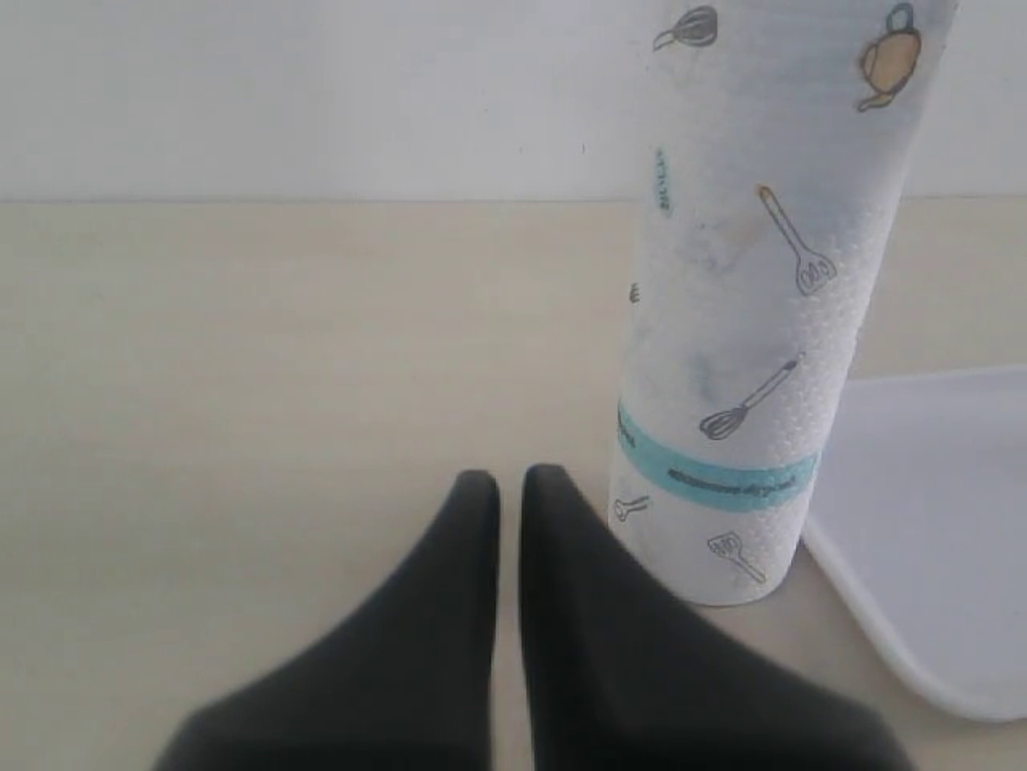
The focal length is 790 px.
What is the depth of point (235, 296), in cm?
52.9
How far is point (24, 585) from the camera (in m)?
0.33
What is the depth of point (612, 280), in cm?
56.5
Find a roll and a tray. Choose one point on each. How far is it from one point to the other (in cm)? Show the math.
Roll: pixel (755, 289), depth: about 24.5 cm
Tray: pixel (947, 530), depth: about 36.1 cm
Gap across the image: about 15.8 cm
Depth gap = 36.1 - 24.5 = 11.6 cm
Total distance = sqrt(gap across the image^2 + depth gap^2) = sqrt(15.8^2 + 11.6^2) = 19.6 cm
